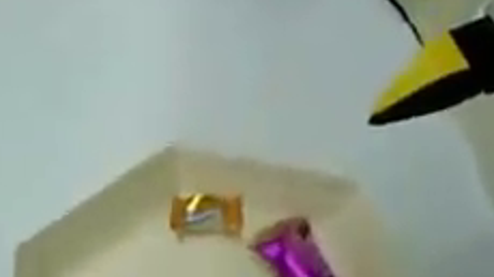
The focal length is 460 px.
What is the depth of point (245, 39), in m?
0.417
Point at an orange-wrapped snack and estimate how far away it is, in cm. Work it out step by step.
Pixel: (202, 211)
Edges: (170, 213), (241, 216)
Size in the image = √((241 - 170)² + (216 - 213)²) = 71 px
Physical size ≈ 4.2 cm
Depth = focal length × physical size / size in the image = 460 × 4.2 / 71 = 27.2 cm
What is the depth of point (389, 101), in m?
0.172
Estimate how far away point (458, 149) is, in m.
0.313
